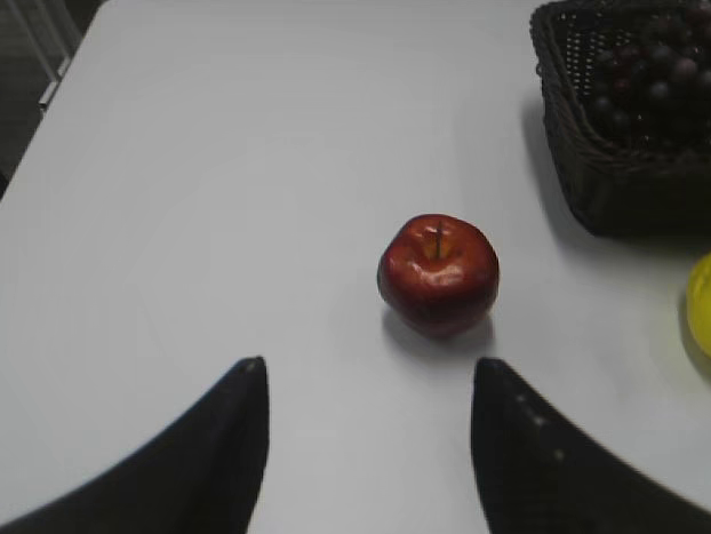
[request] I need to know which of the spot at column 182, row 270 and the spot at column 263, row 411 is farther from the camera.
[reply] Given the spot at column 182, row 270 and the spot at column 263, row 411, the farther one from the lens is the spot at column 182, row 270.
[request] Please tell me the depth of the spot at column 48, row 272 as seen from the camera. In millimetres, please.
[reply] The camera's distance to the spot at column 48, row 272 comes out to 408 millimeters.
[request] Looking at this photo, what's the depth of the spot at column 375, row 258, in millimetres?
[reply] Relative to the camera, the spot at column 375, row 258 sits at a depth of 406 millimeters.
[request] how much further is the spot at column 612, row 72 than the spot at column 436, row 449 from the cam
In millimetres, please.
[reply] From the camera, the spot at column 612, row 72 is more distant than the spot at column 436, row 449 by 112 millimeters.
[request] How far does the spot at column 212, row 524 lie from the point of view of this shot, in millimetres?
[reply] The depth of the spot at column 212, row 524 is 84 millimeters.
